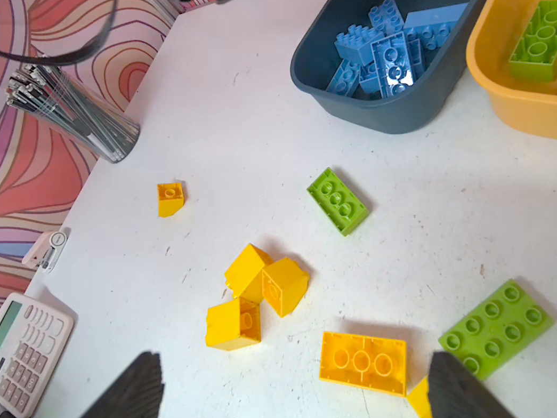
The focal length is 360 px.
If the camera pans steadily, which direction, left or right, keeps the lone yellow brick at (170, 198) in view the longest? left
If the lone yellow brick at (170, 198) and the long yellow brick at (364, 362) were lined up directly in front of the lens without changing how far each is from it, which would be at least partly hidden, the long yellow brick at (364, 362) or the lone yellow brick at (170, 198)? the lone yellow brick
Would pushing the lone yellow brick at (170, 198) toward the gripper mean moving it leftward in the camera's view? no
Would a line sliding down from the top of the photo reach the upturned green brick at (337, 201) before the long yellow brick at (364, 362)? yes
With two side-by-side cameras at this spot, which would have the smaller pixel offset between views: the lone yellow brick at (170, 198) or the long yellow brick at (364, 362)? the lone yellow brick
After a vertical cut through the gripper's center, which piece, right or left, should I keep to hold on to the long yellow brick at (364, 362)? right
